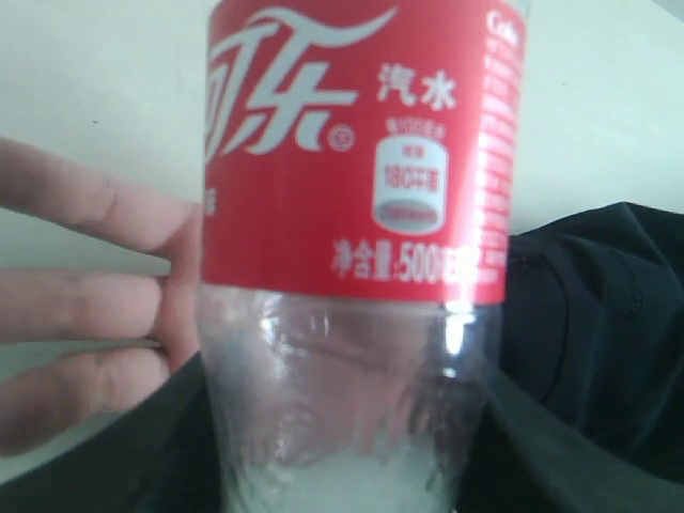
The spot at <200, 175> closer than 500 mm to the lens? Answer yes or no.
Yes

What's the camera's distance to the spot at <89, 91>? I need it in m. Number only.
0.223

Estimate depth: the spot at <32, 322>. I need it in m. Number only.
0.125

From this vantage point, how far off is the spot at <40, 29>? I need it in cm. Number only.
21.9

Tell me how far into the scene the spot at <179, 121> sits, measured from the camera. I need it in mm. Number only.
238

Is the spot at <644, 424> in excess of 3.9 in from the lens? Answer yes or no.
Yes

